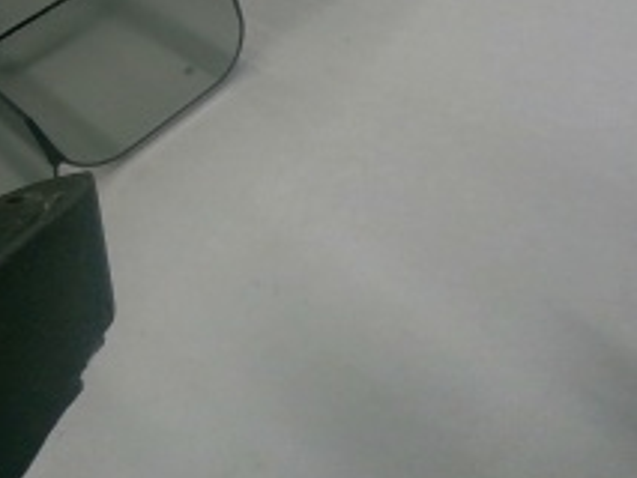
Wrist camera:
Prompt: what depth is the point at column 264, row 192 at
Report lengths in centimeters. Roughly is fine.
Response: 16 cm

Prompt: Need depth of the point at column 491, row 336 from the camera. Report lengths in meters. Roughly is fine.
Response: 0.12 m

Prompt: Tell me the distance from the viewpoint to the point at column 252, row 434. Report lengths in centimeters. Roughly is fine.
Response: 12 cm

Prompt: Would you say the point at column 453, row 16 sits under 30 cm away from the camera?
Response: Yes

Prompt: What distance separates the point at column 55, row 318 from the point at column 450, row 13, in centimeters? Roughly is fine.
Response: 14 cm

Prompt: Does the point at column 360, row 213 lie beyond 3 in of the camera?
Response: Yes

